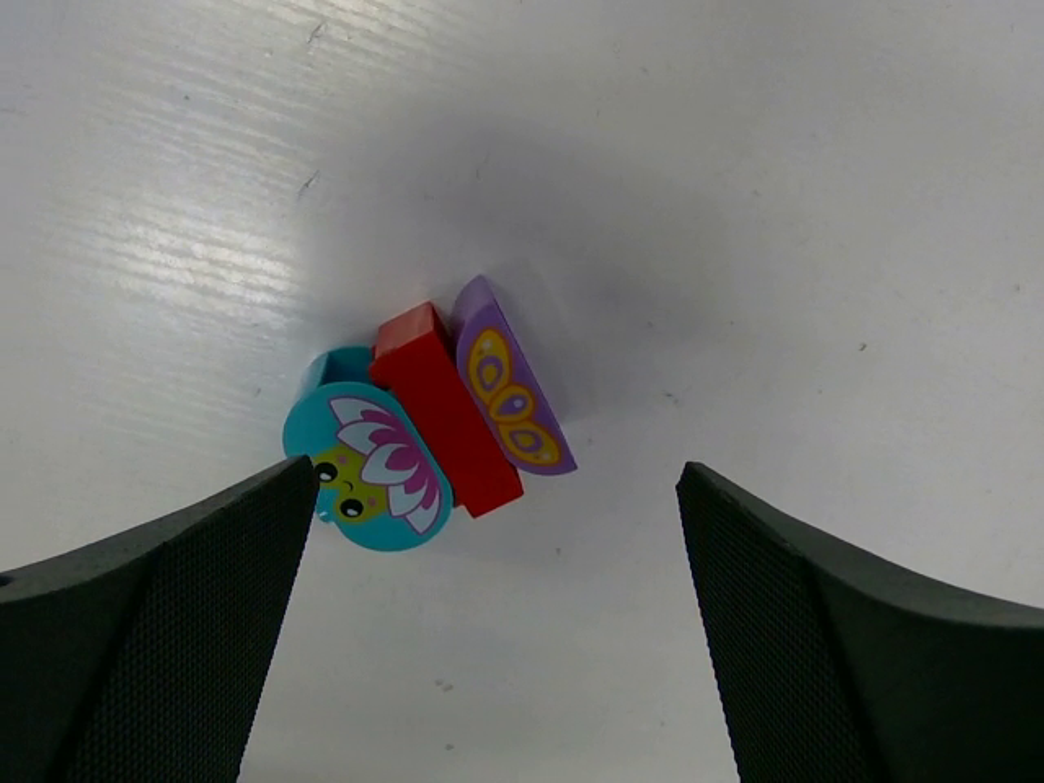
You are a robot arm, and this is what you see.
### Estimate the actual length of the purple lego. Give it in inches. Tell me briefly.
The estimate for the length of the purple lego is 2.5 inches.

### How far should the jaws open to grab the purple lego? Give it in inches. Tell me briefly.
In reality, the purple lego is 0.7 inches wide.

